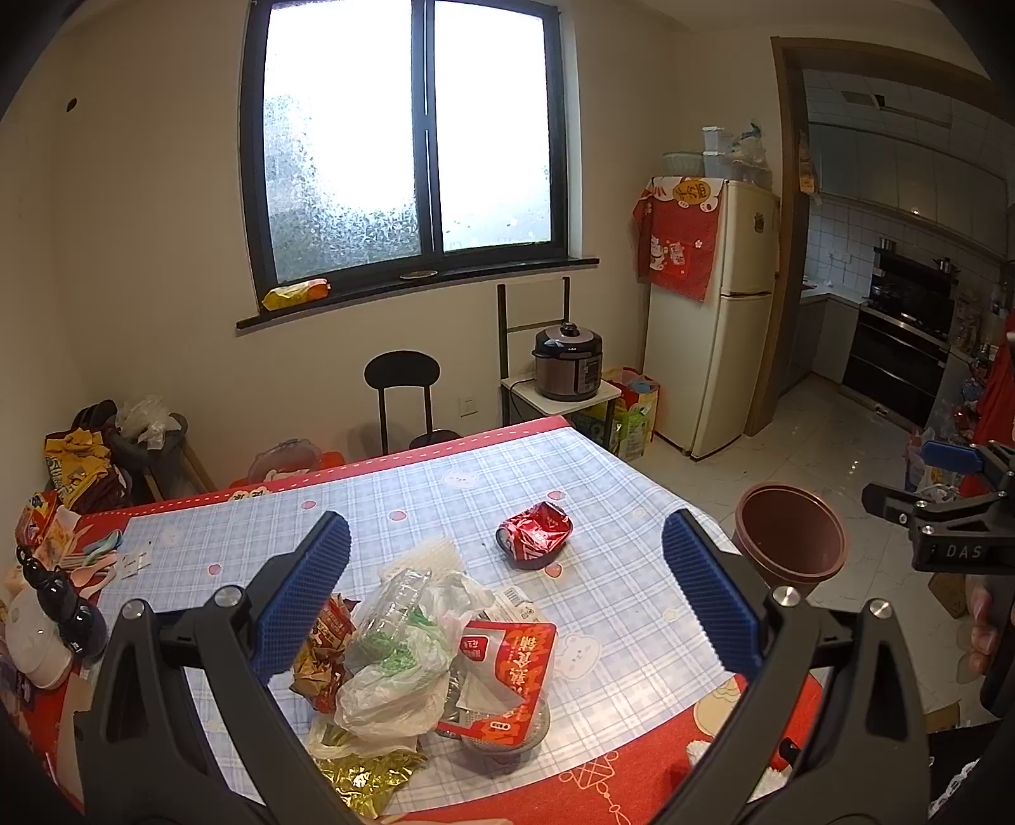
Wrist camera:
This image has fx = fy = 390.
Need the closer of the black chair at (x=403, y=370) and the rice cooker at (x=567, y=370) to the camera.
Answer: The black chair is nearer.
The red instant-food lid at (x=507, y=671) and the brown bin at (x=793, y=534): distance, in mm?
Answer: Estimated: 714 millimeters.
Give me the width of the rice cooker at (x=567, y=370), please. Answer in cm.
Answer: That'd be about 26.7 centimeters.
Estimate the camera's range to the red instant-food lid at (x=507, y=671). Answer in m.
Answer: It's 0.292 meters away.
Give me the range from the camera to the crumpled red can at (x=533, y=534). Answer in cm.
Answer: Maybe 54.0 centimeters.
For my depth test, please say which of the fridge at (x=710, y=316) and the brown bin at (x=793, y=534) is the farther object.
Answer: The fridge, I'd say.
